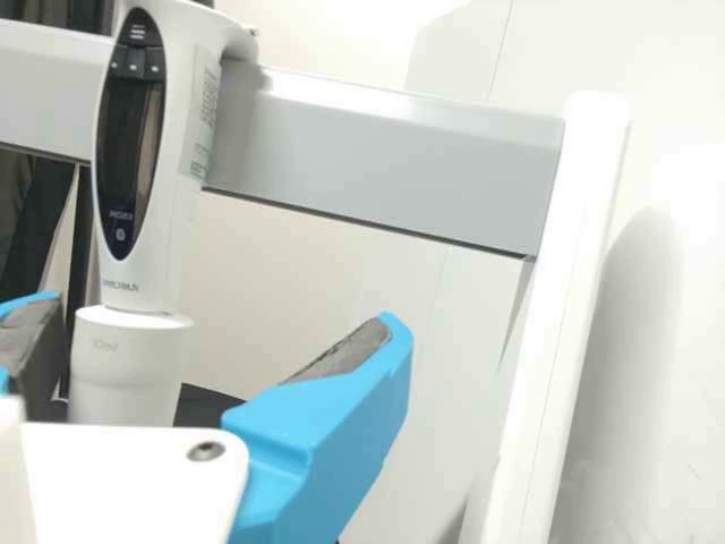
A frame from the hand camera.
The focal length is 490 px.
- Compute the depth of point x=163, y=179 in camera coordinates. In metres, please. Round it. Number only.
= 0.16
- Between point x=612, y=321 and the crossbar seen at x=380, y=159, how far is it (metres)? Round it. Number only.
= 0.12
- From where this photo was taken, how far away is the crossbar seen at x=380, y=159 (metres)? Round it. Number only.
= 0.18
